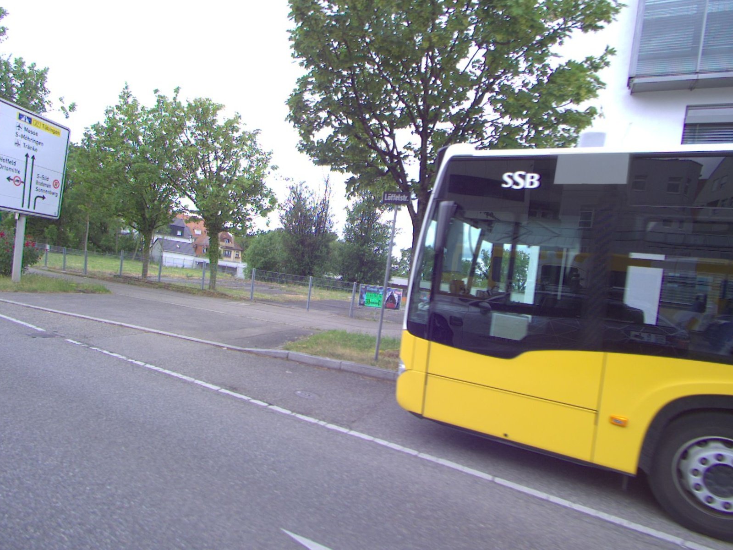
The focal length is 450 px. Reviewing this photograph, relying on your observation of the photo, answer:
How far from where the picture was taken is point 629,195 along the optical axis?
3.70 meters

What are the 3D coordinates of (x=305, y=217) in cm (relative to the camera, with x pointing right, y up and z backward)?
(-571, 518, -4206)

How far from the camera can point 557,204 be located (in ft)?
12.9

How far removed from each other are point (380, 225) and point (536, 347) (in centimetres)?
3822

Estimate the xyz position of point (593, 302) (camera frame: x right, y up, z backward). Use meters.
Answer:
(1.85, -0.21, -3.77)

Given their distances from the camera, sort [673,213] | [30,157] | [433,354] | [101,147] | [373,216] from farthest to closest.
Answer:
[373,216] → [101,147] → [30,157] → [433,354] → [673,213]

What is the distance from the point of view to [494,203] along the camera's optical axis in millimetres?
4302

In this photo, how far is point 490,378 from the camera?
13.6 ft

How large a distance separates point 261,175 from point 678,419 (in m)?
16.3

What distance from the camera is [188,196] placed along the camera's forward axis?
61.5 feet

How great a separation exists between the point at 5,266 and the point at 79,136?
6832 millimetres

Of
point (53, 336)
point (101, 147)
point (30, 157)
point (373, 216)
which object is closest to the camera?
point (53, 336)

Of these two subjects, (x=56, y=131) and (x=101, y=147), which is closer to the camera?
(x=56, y=131)

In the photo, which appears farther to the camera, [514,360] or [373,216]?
[373,216]

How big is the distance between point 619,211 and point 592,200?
0.23m

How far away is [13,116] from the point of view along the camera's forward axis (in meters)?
13.0

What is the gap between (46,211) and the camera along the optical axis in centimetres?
1450

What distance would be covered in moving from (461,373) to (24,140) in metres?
15.3

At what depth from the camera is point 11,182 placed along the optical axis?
47.9 ft

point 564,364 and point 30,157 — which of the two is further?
point 30,157

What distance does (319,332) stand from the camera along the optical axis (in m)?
10.8

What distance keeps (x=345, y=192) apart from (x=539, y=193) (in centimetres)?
557

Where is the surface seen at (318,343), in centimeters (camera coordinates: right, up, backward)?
(-97, -132, -896)
